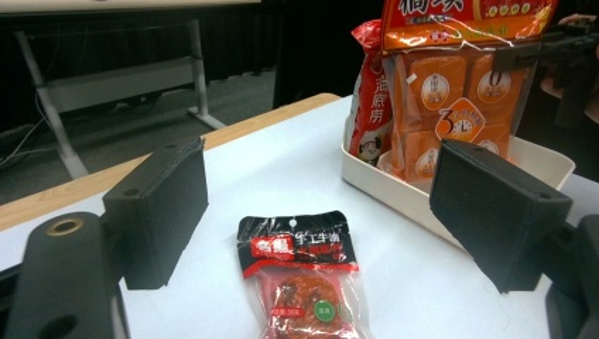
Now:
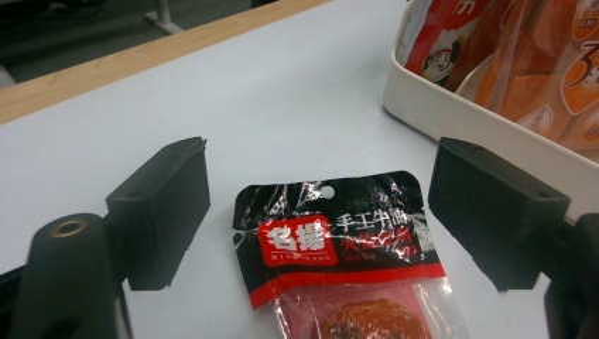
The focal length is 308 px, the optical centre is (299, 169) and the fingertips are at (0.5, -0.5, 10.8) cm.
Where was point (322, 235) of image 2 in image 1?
[287, 245]
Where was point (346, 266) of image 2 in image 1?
[298, 260]
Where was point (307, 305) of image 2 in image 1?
[272, 277]
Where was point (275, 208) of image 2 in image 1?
[261, 230]
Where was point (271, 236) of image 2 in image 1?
[258, 244]
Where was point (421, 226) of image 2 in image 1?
[347, 243]
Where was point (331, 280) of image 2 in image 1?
[289, 267]
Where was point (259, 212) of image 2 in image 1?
[252, 232]
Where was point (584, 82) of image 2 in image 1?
[453, 132]
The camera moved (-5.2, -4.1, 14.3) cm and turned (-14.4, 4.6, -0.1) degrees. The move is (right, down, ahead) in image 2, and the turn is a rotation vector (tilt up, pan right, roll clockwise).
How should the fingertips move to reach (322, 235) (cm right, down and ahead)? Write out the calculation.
Same point in image 1: (287, 245)
Lens distortion: small
With the camera's turn undone = (287, 245) rotated by (14.4, -4.6, 0.1) degrees = (263, 166)
Disparity in y = 166 - 235 = -69 px
Pixels from centre = 166 - 169 = -3 px
Depth = (focal length · move down - pixels from centre · move ahead) / disparity = (308 · (-4.1) - (-3) · 14.3) / (-69) = (-1262.8 - (-42.9)) / (-69) = -1219.9 / (-69) = 17.7 cm
Right of the camera = (x - centre x) · depth / focal length = (322 - 299) · 17.7 / 308 = 1.3 cm
Down from the camera = (y - centre y) · depth / focal length = (235 - 169) · 17.7 / 308 = 3.8 cm
Offset = (right, down, depth) - fingertips = (1.3, 3.8, 17.7) - (0.5, -0.5, 10.8) = (0.8, 4.3, 6.9) cm
Would the fingertips close on that exact spot? no
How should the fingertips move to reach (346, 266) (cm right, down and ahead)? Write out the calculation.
Same point in image 1: (298, 260)
Lens distortion: small
With the camera's turn undone = (298, 260) rotated by (14.4, -4.6, 0.1) degrees = (274, 180)
Disparity in y = 180 - 266 = -86 px
Pixels from centre = 180 - 169 = 11 px
Depth = (focal length · move down - pixels from centre · move ahead) / disparity = (308 · (-4.1) - 11 · 14.3) / (-86) = (-1262.8 - 157.3) / (-86) = -1420.1 / (-86) = 16.5 cm
Right of the camera = (x - centre x) · depth / focal length = (346 - 299) · 16.5 / 308 = 2.5 cm
Down from the camera = (y - centre y) · depth / focal length = (266 - 169) · 16.5 / 308 = 5.2 cm
Offset = (right, down, depth) - fingertips = (2.5, 5.2, 16.5) - (0.5, -0.5, 10.8) = (2.0, 5.7, 5.7) cm
Would the fingertips close on that exact spot? no
